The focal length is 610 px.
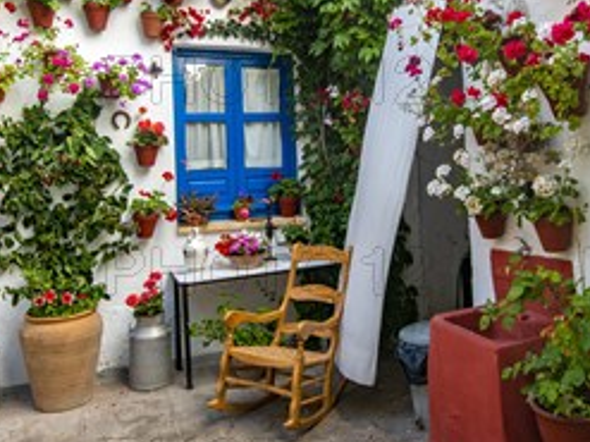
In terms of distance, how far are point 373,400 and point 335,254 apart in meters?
0.91

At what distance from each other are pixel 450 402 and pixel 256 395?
5.02 feet

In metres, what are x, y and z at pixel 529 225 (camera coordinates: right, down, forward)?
(1.16, 0.01, 2.95)

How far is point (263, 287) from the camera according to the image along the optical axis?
4770mm

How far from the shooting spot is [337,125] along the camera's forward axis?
15.4 ft

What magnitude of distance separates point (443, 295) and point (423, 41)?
2.45 m

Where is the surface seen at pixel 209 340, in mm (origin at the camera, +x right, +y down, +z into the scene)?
(-581, 808, 4489)

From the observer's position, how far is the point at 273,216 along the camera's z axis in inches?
192

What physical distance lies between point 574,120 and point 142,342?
9.93 ft

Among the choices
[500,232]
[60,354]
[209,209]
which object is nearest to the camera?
[500,232]

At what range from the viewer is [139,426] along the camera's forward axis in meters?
3.69

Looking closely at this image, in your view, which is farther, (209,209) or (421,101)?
(209,209)

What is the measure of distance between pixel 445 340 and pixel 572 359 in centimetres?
67

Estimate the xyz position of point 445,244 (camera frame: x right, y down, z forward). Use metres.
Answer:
(1.28, 0.18, 5.09)

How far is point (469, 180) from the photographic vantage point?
303cm

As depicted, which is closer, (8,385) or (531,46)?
(531,46)

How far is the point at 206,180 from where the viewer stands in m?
4.75

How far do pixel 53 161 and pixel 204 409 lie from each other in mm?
1834

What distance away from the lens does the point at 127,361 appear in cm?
448

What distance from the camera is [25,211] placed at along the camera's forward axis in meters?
4.14

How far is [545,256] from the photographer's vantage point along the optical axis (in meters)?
2.85

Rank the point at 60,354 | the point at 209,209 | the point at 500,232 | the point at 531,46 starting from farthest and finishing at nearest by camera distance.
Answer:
the point at 209,209 > the point at 60,354 > the point at 500,232 > the point at 531,46
